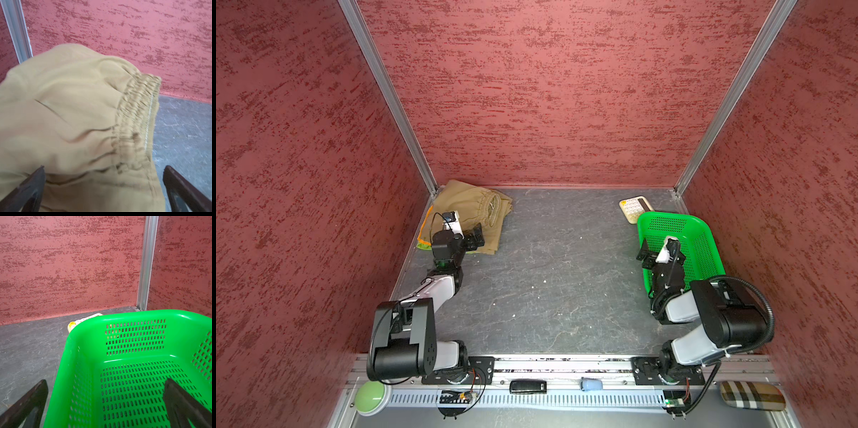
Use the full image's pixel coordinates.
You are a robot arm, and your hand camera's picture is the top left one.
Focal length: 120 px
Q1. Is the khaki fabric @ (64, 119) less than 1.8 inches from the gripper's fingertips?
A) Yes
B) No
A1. B

